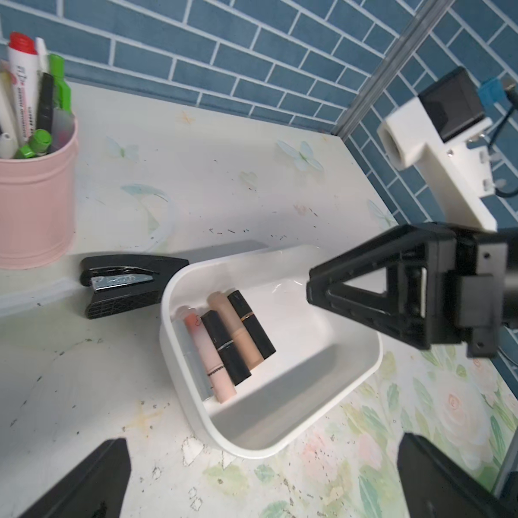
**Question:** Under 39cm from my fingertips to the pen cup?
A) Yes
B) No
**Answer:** A

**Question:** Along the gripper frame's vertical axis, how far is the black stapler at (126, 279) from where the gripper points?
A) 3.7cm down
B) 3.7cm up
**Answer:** A

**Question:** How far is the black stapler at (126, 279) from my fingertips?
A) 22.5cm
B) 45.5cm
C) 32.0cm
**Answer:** A

